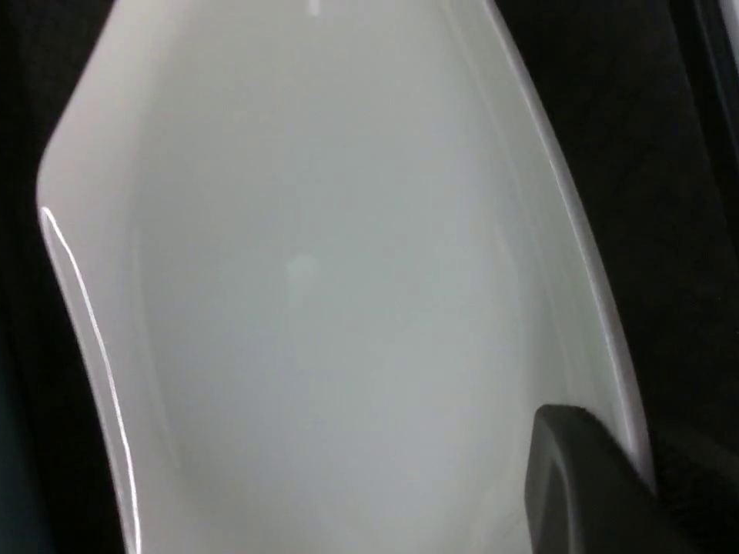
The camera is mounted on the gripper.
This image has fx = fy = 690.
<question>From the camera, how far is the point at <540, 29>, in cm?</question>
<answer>The point at <540, 29> sits about 23 centimetres away.</answer>
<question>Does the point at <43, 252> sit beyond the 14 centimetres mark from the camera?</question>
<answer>yes</answer>
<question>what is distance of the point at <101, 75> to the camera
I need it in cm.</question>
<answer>The camera is 26 centimetres from the point at <101, 75>.</answer>
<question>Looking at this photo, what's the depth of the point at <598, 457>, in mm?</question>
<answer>I'd estimate 101 millimetres.</answer>
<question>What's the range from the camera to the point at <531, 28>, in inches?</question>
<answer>About 9 inches from the camera.</answer>
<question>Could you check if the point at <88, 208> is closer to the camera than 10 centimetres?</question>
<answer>no</answer>
